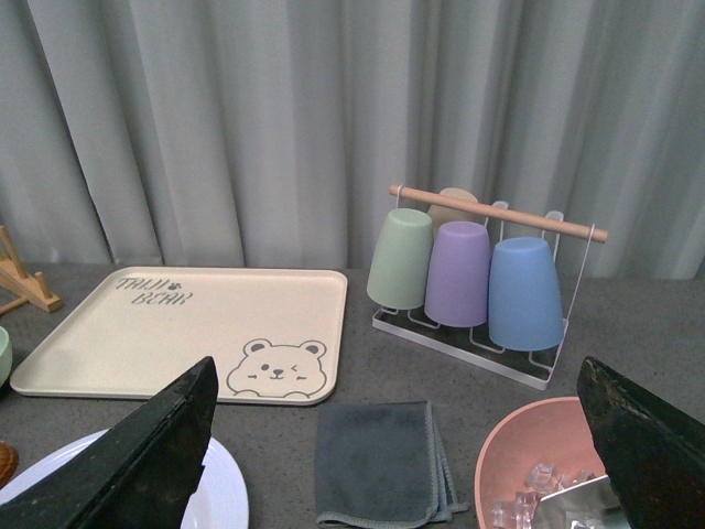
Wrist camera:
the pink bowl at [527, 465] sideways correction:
Right: 13.6 cm.
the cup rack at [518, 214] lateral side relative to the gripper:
Right.
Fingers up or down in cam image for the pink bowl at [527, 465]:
Down.
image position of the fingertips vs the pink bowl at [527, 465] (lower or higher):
Higher.
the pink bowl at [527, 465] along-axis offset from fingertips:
15.6 cm.
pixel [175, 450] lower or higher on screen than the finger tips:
Lower.
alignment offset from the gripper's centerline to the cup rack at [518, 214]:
Right: 17.7 cm and down: 12.3 cm.
